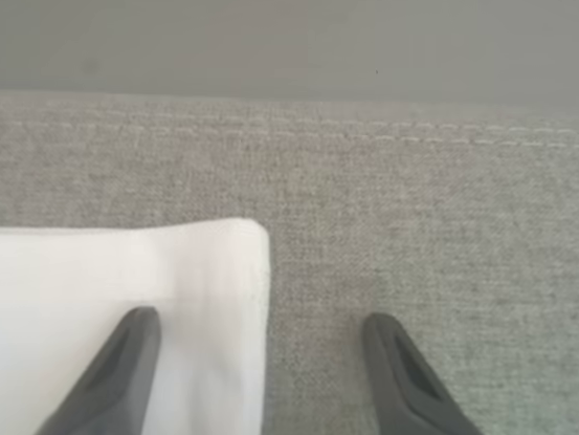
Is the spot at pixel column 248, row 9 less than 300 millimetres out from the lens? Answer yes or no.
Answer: No
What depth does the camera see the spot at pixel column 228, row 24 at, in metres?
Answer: Roughly 0.516 metres.
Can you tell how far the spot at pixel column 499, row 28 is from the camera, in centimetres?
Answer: Approximately 53.7 centimetres.
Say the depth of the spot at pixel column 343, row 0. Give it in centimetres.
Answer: 53.1 centimetres or so.
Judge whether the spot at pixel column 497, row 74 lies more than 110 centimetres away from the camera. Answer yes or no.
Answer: No
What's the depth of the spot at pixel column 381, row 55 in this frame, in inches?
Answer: It's roughly 20.5 inches from the lens.
